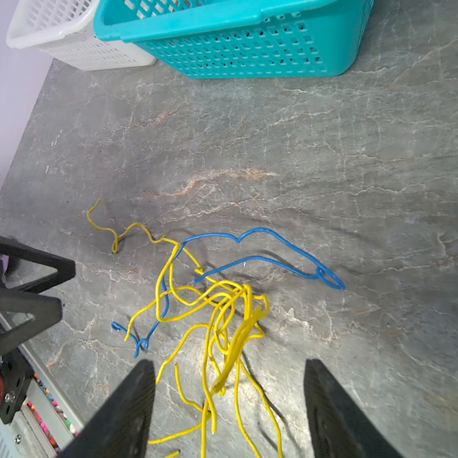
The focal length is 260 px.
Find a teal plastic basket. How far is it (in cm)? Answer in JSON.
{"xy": [220, 37], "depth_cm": 20.7}
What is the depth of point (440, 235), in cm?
17.2
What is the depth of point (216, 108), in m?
0.294
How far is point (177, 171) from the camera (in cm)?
30.3
